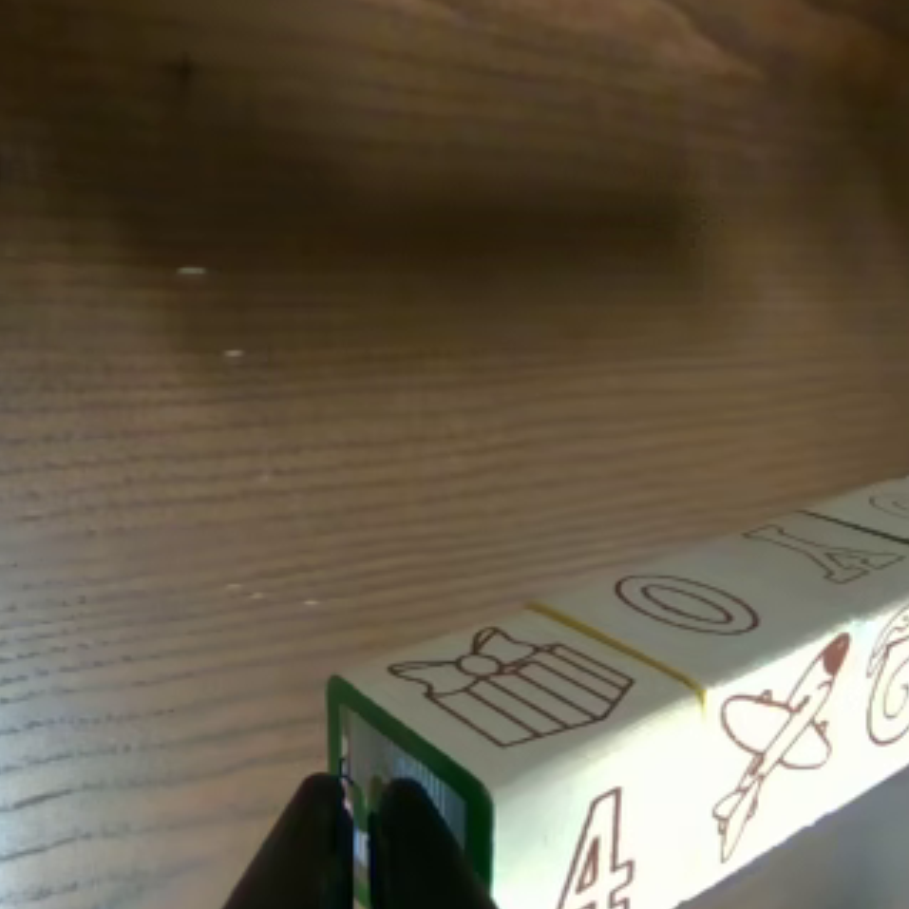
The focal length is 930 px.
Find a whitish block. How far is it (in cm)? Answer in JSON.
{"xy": [634, 728], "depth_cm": 9.7}
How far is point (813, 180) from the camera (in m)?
0.268
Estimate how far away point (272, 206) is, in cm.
17.9
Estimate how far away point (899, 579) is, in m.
0.127
